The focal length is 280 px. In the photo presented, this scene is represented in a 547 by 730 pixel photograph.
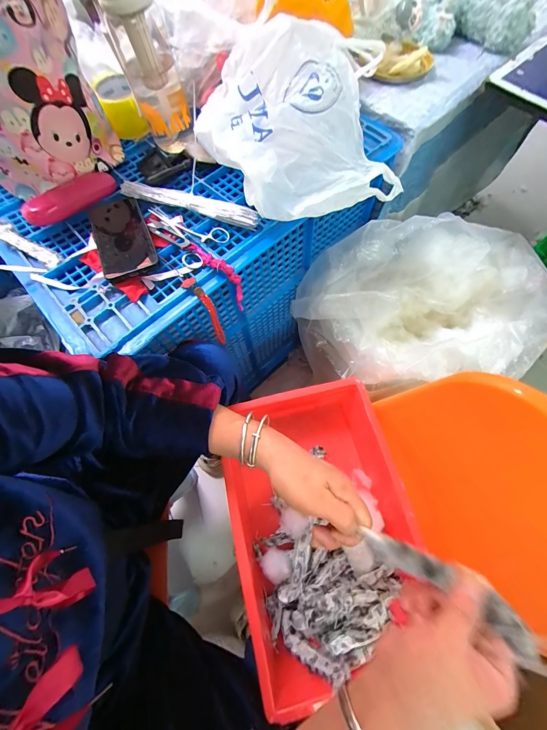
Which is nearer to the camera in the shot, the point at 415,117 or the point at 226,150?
the point at 226,150

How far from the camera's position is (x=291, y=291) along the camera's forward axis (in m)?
0.62

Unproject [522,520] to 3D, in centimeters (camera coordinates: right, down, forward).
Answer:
(25.7, 16.1, 28.5)

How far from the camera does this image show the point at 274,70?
1.194ft

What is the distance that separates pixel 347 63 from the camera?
0.36 m

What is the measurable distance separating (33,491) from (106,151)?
1.789 ft

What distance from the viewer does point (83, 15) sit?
48.9 centimetres

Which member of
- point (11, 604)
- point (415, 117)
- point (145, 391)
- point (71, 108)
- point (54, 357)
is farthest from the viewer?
point (415, 117)

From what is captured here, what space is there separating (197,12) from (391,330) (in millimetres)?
619

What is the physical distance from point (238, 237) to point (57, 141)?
1.018 ft

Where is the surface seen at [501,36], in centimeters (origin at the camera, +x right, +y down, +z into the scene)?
(44.1, -63.6, 53.4)

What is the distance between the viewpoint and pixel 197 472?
2.612 ft

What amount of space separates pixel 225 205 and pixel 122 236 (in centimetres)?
30.0

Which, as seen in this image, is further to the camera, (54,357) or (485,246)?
(485,246)

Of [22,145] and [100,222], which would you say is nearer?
[22,145]

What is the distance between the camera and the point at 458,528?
0.32 meters

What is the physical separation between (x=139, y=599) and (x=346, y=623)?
26.9 centimetres

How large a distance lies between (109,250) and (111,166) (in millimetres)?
166

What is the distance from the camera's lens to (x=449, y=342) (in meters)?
0.52

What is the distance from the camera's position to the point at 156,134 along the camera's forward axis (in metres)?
0.51

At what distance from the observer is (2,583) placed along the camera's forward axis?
0.652 feet

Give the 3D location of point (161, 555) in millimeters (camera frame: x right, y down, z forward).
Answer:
(-196, 332, 480)

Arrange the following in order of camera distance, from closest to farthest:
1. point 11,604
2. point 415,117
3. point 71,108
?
1. point 11,604
2. point 71,108
3. point 415,117
